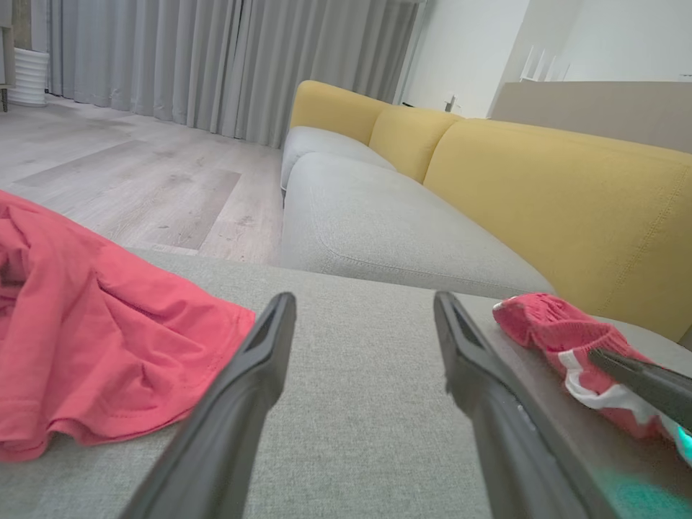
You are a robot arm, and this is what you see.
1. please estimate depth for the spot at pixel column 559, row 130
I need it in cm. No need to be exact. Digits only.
102
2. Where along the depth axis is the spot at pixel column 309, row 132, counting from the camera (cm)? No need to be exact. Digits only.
226
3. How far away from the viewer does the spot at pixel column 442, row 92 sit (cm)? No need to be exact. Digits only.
241
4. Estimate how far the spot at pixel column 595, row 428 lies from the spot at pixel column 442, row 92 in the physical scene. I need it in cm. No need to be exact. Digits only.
254
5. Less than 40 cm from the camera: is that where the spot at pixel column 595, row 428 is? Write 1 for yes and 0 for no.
1
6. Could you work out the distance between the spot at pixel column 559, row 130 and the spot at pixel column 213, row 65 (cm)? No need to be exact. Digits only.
312
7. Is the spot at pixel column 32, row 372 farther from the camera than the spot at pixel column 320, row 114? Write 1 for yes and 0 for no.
0
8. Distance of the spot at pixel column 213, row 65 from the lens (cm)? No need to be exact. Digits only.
319
